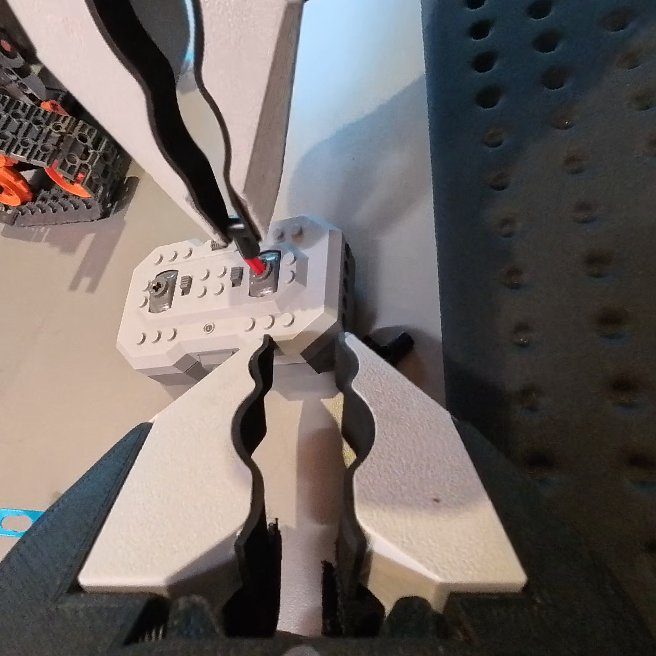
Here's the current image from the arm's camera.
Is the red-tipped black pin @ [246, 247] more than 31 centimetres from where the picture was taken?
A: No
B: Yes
A
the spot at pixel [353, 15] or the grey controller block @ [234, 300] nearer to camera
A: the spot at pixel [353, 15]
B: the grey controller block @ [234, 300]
B
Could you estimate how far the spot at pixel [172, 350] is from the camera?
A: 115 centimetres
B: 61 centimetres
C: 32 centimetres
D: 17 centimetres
D
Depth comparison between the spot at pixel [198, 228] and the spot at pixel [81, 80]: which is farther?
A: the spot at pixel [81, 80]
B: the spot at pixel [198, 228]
B
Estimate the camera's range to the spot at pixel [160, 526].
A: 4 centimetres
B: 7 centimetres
B
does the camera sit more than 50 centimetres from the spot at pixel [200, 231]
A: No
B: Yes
A
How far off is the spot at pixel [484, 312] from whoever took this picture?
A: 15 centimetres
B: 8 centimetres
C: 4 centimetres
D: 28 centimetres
A
